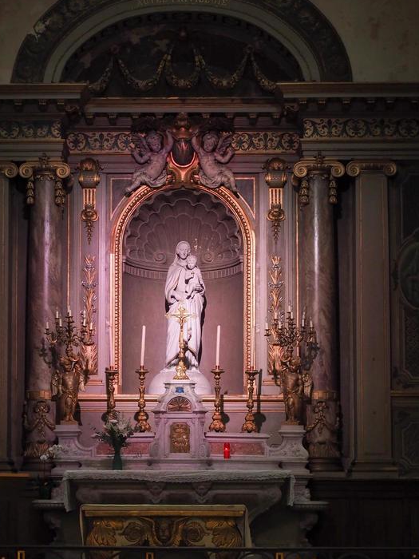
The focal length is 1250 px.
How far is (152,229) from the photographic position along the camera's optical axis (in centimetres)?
1687

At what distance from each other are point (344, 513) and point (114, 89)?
6.28 meters

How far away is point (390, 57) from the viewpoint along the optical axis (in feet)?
52.2

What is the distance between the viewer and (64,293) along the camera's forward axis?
16067 millimetres

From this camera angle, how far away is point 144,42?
16.7m

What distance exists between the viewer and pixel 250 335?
16.0m

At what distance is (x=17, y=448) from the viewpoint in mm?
15550

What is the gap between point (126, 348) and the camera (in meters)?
16.4

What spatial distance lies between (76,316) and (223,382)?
212cm

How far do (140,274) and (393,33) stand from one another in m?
4.54

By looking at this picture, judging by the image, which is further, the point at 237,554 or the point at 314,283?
the point at 314,283

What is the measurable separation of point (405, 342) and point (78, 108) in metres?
5.04

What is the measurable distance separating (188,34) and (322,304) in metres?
4.08

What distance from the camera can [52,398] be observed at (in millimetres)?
15294

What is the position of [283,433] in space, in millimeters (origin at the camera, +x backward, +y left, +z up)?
(-15017, -890, -1843)

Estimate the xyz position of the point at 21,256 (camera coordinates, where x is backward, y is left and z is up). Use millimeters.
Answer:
(-16074, 2416, 293)

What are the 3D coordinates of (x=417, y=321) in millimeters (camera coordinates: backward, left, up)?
(-15666, -2586, -523)

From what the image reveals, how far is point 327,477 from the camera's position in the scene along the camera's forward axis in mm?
15001

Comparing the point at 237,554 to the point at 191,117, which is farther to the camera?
the point at 191,117

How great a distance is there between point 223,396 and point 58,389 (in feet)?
6.77

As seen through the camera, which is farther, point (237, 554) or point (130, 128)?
point (130, 128)
